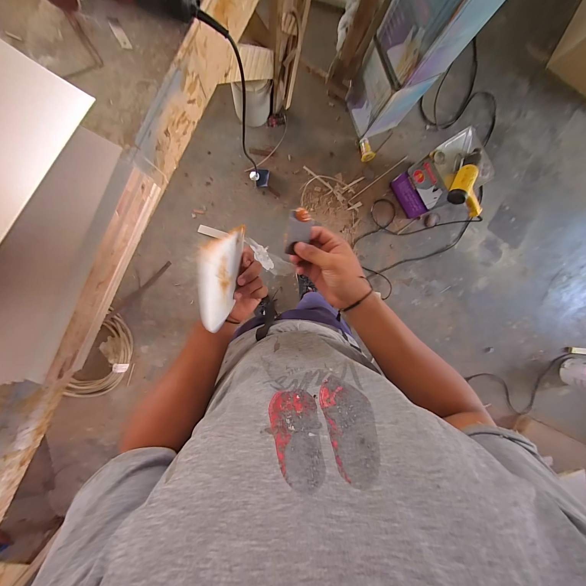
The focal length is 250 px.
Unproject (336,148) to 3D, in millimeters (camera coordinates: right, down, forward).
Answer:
(232, -768, 1334)

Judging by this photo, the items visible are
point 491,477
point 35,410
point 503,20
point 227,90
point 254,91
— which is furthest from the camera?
point 503,20

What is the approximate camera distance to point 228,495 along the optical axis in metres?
0.17

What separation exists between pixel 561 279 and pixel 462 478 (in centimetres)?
203.4

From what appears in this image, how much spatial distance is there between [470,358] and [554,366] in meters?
0.56

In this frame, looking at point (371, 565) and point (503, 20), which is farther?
point (503, 20)

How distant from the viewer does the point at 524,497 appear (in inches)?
7.08

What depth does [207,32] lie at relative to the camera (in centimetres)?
53.2

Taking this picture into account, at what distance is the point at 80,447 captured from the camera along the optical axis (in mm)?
1325

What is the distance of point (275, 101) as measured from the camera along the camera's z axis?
119.2cm

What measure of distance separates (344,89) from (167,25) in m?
1.09

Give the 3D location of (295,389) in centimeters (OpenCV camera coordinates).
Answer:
(0.2, 11.3, 29.2)

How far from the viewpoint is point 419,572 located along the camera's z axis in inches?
5.34

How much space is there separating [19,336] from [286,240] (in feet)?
1.41

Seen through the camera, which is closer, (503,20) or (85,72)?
(85,72)

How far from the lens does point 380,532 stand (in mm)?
152

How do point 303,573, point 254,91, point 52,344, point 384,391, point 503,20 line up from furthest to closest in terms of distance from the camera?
point 503,20 > point 254,91 > point 52,344 > point 384,391 > point 303,573

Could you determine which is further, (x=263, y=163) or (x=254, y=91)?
(x=263, y=163)

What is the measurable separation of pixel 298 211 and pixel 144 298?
1.26 m

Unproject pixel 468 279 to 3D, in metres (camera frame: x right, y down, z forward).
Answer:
(1.020, -0.081, 1.452)

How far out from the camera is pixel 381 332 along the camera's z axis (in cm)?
34.9

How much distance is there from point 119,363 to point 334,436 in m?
1.37

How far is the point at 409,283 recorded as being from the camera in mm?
1370
